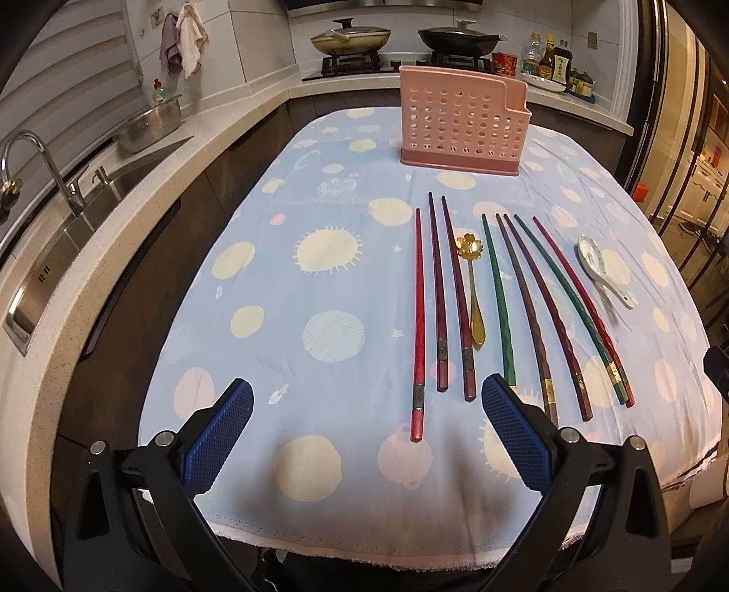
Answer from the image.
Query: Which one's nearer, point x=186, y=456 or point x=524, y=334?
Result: Pretty sure it's point x=186, y=456.
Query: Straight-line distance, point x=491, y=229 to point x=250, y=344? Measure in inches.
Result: 10.5 inches
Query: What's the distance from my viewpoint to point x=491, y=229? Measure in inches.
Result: About 11.0 inches.
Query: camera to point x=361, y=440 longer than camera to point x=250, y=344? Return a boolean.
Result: false
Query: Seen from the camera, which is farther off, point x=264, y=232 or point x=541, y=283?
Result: Point x=264, y=232, by depth.
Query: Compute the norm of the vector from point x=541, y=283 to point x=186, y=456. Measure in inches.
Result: approx 11.1 inches
